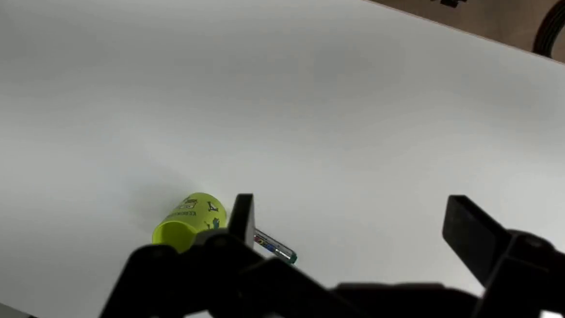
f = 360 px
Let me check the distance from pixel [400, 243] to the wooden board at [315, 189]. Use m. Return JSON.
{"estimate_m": null}
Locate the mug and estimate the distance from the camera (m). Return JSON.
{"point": [191, 214], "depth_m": 0.535}
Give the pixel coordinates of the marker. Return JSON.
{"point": [275, 247]}
